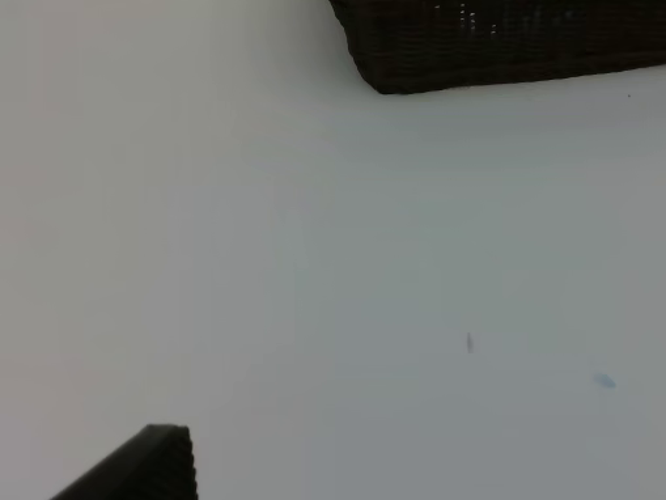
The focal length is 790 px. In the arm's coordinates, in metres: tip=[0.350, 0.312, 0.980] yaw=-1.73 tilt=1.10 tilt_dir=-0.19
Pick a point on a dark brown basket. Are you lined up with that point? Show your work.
Dark brown basket: at (571, 9)
Spot straight below the gripper: below the image
Error right in the image ≈ 0.093 m
Error up in the image ≈ 0.353 m
Image right, in the arm's axes = (cos(yaw), sin(yaw)) = (cos(-1.73), sin(-1.73)) = (-0.159, -0.987)
Image up, in the arm's axes = (-sin(yaw), cos(yaw)) = (0.987, -0.159)
Move = error right * image right + error up * image up = 0.093 * (-0.159, -0.987) + 0.353 * (0.987, -0.159) = (0.334, -0.148) m
Goal = tip + move = (0.350, 0.312) + (0.334, -0.148) = (0.684, 0.164) m
Length of the move = sqrt(0.334^2 + (-0.148)^2) = 0.365 m
Lined up (within 0.02 m)? 0.365 >= 0.02, so no
